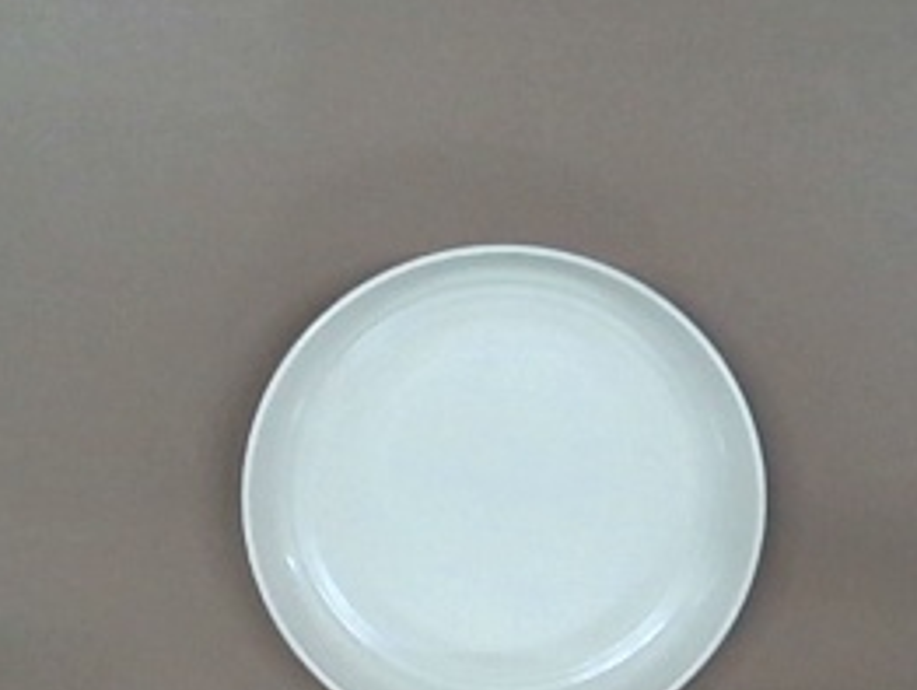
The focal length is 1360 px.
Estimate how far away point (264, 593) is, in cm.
52.7
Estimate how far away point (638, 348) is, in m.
0.510
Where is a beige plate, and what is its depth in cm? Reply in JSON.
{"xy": [502, 499], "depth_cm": 53.4}
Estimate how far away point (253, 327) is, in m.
0.524
